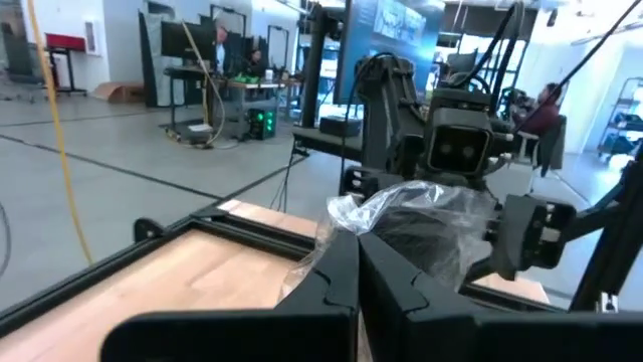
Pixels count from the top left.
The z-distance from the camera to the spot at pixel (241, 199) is 2915 mm.
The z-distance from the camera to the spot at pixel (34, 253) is 1834 mm.
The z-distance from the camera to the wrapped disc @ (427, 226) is 127 mm.
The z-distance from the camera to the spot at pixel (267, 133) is 4990 mm.
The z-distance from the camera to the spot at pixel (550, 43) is 4546 mm.
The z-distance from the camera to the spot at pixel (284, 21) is 5393 mm.
